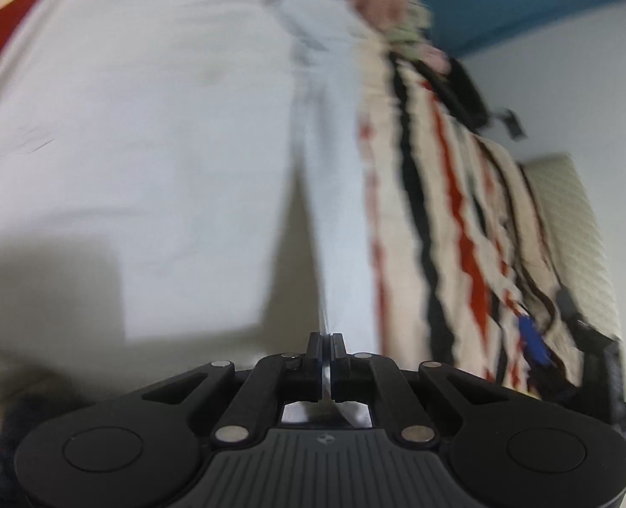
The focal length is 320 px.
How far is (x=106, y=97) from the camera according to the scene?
0.506 ft

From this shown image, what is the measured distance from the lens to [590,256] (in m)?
1.173

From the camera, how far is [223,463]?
51mm

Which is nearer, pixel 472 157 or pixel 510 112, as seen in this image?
pixel 472 157

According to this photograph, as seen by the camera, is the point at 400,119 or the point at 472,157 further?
the point at 472,157

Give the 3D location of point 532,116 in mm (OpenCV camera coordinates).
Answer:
(1240, -806, 1374)

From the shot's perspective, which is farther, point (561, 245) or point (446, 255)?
point (561, 245)

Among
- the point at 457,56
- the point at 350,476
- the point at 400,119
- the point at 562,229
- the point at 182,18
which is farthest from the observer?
the point at 457,56

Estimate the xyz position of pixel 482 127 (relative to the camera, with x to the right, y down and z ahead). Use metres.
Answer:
(0.994, -0.761, 1.582)

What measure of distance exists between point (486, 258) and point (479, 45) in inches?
64.59

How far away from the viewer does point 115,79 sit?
0.159m

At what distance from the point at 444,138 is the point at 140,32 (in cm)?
78.9

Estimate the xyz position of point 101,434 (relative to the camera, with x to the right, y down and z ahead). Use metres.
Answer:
(-0.047, 0.039, 0.050)

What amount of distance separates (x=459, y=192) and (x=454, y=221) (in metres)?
0.144

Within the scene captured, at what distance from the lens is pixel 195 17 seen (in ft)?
0.693

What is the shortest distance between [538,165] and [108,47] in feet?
6.061

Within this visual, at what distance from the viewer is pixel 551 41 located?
1168 millimetres

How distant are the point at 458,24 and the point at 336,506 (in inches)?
84.15

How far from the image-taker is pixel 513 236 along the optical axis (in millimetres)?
1138

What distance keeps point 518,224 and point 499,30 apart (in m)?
1.314

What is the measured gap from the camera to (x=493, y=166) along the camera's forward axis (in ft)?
3.911

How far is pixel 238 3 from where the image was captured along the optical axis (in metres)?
0.247

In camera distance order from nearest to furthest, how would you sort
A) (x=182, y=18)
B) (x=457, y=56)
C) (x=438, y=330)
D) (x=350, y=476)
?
(x=350, y=476) < (x=182, y=18) < (x=438, y=330) < (x=457, y=56)
